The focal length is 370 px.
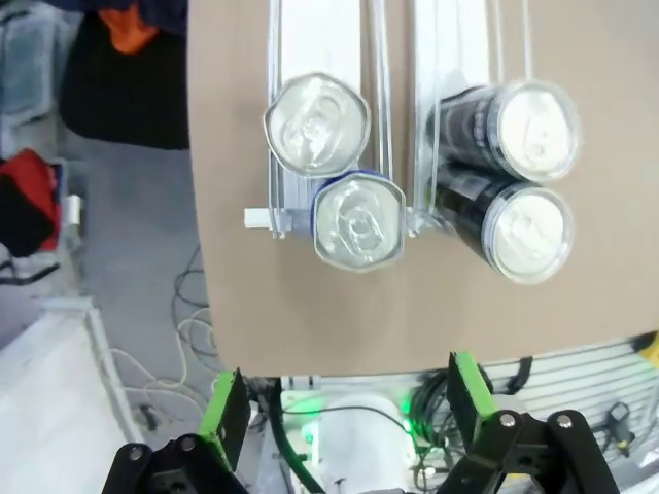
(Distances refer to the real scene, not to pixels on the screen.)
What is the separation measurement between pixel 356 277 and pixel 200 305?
3.752ft

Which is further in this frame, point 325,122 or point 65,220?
point 65,220

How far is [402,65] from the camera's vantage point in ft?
0.936

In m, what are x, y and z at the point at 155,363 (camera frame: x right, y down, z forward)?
(-0.773, 0.415, 1.428)

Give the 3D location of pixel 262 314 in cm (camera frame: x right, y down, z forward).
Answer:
(-7.3, 4.7, 35.8)

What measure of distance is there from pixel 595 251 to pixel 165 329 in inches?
56.94

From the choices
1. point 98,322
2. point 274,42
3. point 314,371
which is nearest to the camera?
point 274,42

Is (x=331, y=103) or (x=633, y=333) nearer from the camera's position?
(x=331, y=103)

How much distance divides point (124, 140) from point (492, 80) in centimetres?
81.7

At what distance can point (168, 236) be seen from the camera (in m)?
1.256

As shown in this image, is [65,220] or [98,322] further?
[98,322]

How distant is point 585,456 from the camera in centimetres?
7.3

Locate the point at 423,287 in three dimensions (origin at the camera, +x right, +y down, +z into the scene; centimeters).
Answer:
(8.5, 2.0, 35.7)

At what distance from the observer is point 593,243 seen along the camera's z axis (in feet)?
1.147

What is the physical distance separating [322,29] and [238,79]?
8.4 centimetres

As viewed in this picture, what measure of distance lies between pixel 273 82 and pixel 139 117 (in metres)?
0.642

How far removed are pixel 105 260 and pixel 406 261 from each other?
1342 millimetres

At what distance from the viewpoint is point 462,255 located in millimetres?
348

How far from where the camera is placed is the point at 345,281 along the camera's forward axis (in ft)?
1.151

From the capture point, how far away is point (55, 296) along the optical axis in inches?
51.31

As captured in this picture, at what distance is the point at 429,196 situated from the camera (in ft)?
1.011

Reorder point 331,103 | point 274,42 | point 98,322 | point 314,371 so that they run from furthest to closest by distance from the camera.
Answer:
point 98,322 → point 314,371 → point 274,42 → point 331,103

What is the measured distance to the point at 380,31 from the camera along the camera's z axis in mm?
275
